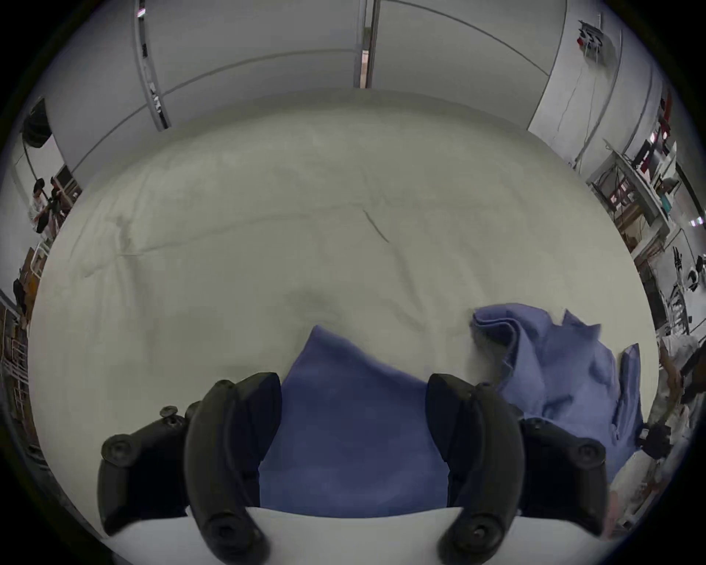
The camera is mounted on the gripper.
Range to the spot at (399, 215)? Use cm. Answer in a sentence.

The distance between the lens and the spot at (399, 215) is 17.1 cm.

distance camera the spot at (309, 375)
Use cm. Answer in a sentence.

The depth of the spot at (309, 375) is 11.1 cm.

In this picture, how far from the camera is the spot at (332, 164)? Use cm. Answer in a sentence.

Along the camera's viewing axis, the spot at (332, 164) is 20.4 cm out.

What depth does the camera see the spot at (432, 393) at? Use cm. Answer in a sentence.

The range from the camera to the spot at (432, 393) is 9.7 cm.

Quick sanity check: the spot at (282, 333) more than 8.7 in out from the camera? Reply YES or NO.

NO.

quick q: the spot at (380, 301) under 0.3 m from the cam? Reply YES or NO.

YES.

